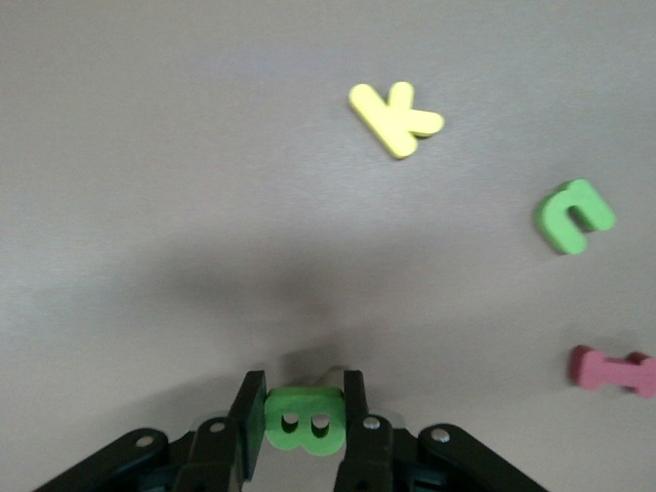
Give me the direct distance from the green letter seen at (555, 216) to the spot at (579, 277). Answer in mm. 30 millimeters
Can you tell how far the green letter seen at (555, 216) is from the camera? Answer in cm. 15.6 centimeters
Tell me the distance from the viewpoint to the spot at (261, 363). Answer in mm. 167 millimeters
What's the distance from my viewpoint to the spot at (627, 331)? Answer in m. 0.165 meters
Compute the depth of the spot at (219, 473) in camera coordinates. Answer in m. 0.090 meters
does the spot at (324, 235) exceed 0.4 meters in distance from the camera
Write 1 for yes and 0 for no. 0
